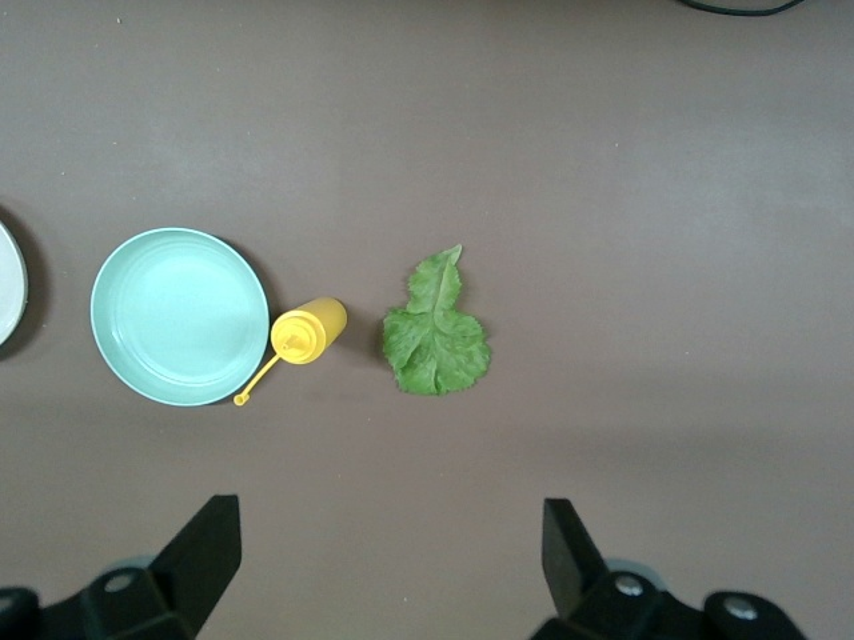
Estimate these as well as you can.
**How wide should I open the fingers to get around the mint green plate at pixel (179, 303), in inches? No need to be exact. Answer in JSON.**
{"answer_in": 8}

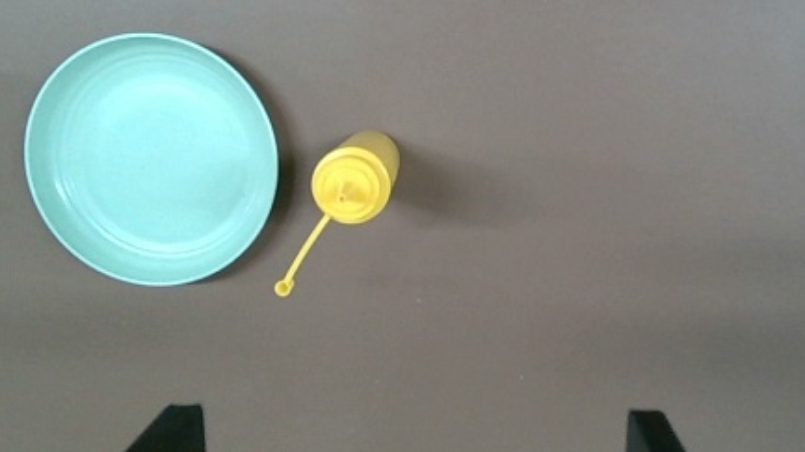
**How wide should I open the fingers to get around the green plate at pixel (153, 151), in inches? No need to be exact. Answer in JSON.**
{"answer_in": 8}

